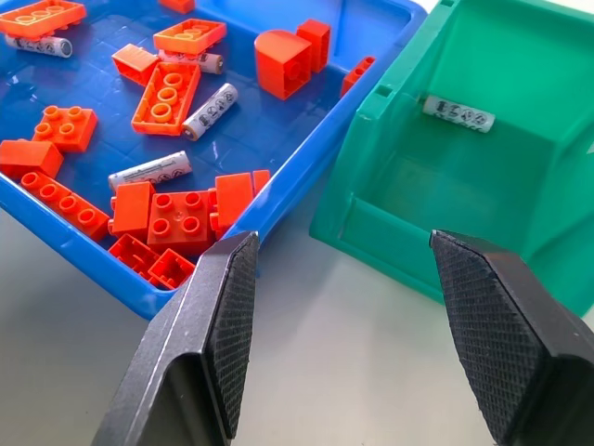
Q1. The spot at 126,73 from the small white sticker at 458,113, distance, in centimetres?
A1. Around 24.1 centimetres.

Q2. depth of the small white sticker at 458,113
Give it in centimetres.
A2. I'd estimate 25.4 centimetres.

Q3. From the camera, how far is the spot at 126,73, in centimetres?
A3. About 26.8 centimetres from the camera.

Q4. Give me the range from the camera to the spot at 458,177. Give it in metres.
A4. The depth is 0.238 metres.

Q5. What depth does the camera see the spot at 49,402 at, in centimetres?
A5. I'd estimate 16.1 centimetres.

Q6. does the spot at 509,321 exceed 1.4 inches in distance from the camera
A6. Yep.

